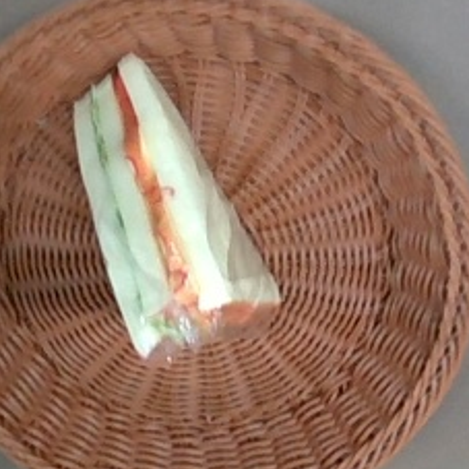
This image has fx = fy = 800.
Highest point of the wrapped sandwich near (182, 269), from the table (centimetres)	13.3
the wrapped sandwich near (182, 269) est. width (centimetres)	5.8
